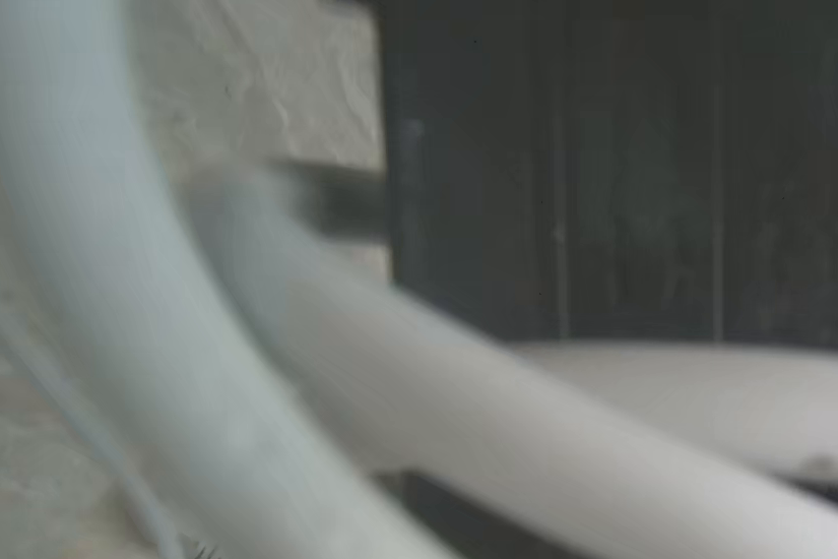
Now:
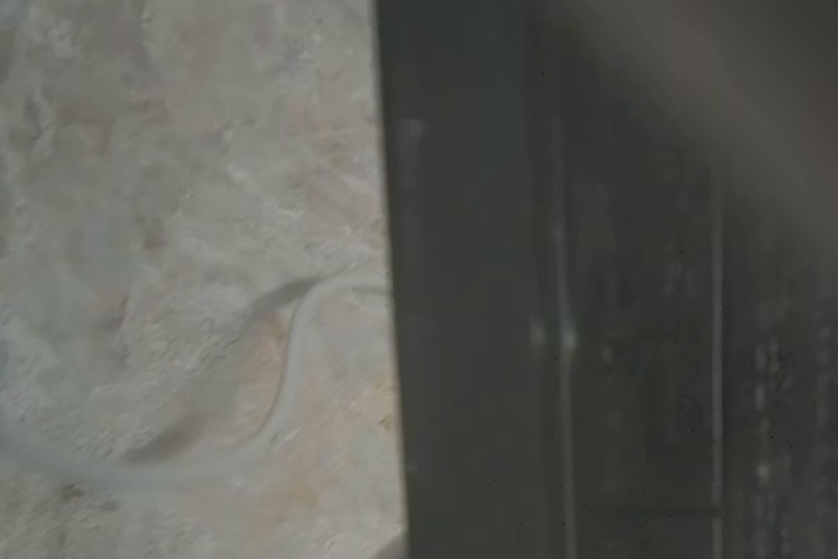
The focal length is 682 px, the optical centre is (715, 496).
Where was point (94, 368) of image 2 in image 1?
out of view
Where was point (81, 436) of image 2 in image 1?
out of view
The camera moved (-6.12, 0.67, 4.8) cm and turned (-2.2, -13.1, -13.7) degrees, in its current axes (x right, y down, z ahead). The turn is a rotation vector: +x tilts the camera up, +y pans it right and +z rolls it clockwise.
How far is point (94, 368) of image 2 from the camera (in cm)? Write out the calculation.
In image 1: out of view, so can't triangulate
Depth ≈ 27.6 cm
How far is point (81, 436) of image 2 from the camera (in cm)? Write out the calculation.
In image 1: out of view, so can't triangulate
Depth ≈ 26.7 cm
